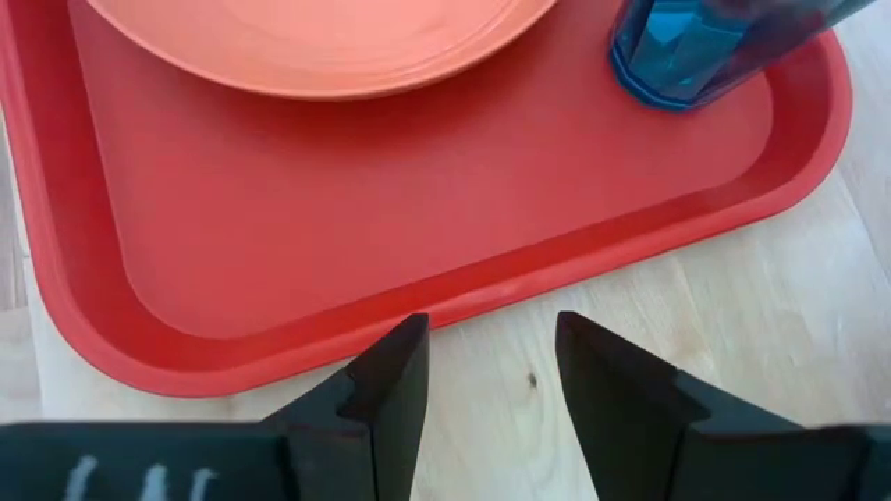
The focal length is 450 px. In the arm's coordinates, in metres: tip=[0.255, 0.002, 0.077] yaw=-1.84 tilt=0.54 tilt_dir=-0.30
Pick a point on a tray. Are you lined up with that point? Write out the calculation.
Tray: pixel (252, 221)
Where the gripper would land: (469, 331)
Offset right in the image ≈ -0.094 m
Offset up in the image ≈ 0.046 m
Image right, in the arm's axes = (cos(yaw), sin(yaw)) = (cos(-1.84), sin(-1.84)) = (-0.266, -0.964)
Image up, in the arm's axes = (-sin(yaw), cos(yaw)) = (0.964, -0.266)
Move = offset right × image right + offset up × image up = -0.094 × (-0.266, -0.964) + 0.046 × (0.964, -0.266) = (0.069, 0.078) m
Target = tip + move = (0.255, 0.002) + (0.069, 0.078) = (0.324, 0.080) m
Distance to move = √(0.069² + 0.078²) = 0.104 m
Lined up (within 0.02 m)? 0.104 ≥ 0.02, so no
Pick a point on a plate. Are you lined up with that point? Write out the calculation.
Plate: pixel (308, 49)
Where the gripper would land: (469, 331)
Offset right in the image ≈ -0.071 m
Offset up in the image ≈ 0.122 m
Image right, in the arm's axes = (cos(yaw), sin(yaw)) = (cos(-1.84), sin(-1.84)) = (-0.266, -0.964)
Image up, in the arm's axes = (-sin(yaw), cos(yaw)) = (0.964, -0.266)
Move = offset right × image right + offset up × image up = -0.071 × (-0.266, -0.964) + 0.122 × (0.964, -0.266) = (0.136, 0.036) m
Target = tip + move = (0.255, 0.002) + (0.136, 0.036) = (0.391, 0.038) m
Distance to move = √(0.136² + 0.036²) = 0.141 m
Lined up (within 0.02 m)? 0.141 ≥ 0.02, so no
